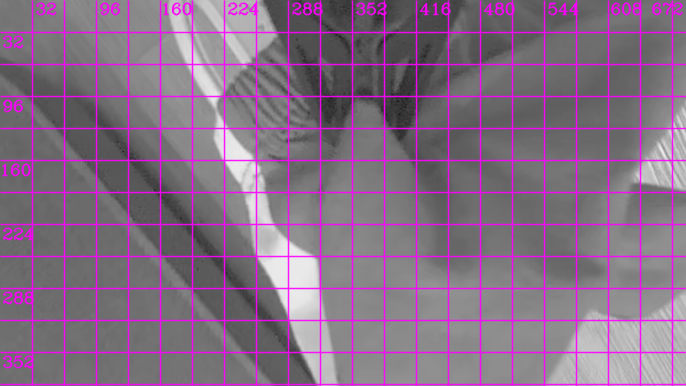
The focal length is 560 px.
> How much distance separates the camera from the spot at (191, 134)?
about 19.9 in
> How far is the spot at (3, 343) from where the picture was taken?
about 11.7 in
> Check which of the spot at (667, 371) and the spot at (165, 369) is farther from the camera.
the spot at (667, 371)
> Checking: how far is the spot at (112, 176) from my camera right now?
about 16.3 in
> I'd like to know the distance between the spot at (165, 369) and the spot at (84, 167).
about 6.0 in
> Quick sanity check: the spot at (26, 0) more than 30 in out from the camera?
no
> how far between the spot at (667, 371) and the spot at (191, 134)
about 19.0 in
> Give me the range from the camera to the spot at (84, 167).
about 15.4 in
